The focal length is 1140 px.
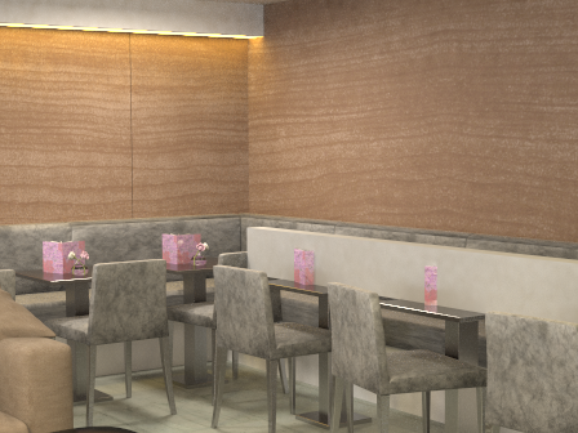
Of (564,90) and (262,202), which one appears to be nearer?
(564,90)

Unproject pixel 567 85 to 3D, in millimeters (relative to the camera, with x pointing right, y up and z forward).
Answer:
(1274, 601, 5268)

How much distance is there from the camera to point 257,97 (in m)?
7.35

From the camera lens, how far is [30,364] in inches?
151

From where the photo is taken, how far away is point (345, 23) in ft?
21.6

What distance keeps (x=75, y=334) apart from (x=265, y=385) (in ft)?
4.06

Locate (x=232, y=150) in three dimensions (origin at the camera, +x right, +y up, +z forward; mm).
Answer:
(-365, 431, 7392)

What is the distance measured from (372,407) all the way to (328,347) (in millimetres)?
728

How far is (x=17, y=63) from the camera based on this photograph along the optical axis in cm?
652

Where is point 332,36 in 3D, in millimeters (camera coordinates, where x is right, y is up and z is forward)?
(251, 1053, 6683)

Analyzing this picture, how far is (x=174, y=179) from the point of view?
7.16 m

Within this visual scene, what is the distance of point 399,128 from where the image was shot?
20.5 ft

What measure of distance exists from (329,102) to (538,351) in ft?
11.1

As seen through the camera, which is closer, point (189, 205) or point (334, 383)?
point (334, 383)

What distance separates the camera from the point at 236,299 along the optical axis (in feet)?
16.5

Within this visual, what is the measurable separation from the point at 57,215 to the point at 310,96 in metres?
1.67

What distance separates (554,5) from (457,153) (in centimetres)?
94

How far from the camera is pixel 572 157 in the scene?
17.3 feet

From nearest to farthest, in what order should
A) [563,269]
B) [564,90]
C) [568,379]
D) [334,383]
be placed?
1. [568,379]
2. [563,269]
3. [334,383]
4. [564,90]

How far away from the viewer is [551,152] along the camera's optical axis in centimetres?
536

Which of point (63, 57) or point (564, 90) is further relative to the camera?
point (63, 57)

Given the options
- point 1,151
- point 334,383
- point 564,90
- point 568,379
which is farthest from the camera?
point 1,151

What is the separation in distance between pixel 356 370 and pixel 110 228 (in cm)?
274
